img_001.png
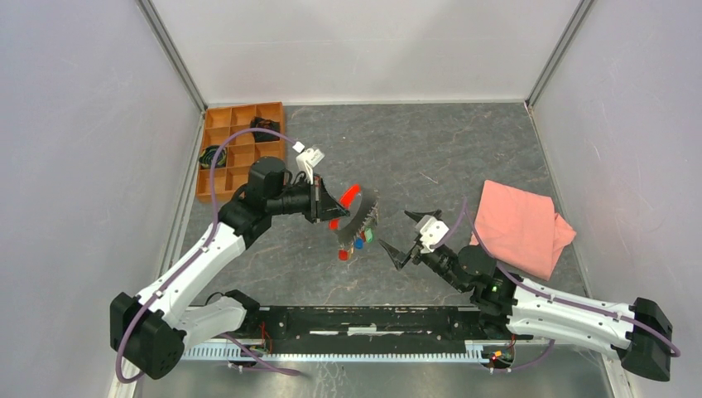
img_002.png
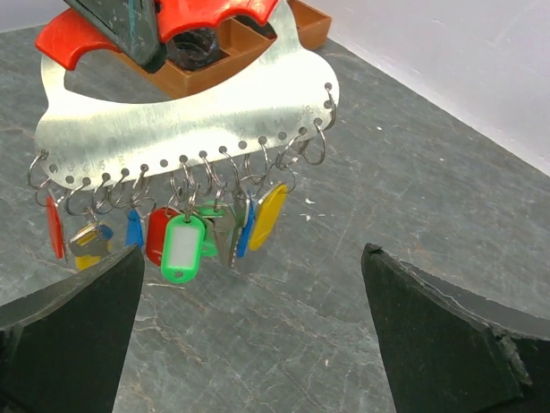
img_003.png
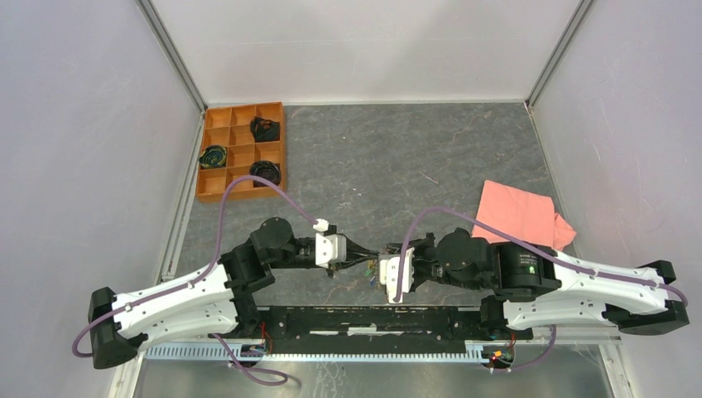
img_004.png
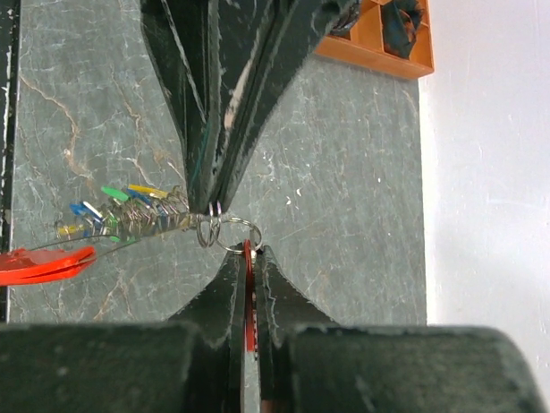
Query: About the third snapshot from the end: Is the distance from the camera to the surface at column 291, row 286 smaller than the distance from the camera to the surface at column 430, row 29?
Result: Yes
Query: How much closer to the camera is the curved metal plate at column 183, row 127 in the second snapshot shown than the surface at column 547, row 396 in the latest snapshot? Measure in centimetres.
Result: 46.3
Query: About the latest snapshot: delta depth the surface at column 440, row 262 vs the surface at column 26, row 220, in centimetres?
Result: 45.8
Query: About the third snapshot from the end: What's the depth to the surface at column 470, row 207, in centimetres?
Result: 50.5
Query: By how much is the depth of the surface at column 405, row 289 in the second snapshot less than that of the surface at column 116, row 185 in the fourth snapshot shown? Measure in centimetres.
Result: 27.7
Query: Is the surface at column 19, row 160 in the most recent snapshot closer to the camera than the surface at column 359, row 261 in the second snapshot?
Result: Yes
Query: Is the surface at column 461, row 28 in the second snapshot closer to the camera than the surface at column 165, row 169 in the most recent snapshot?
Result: No
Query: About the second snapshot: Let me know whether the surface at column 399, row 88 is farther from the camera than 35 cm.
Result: Yes
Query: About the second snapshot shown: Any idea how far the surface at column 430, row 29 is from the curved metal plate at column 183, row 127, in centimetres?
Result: 59.7
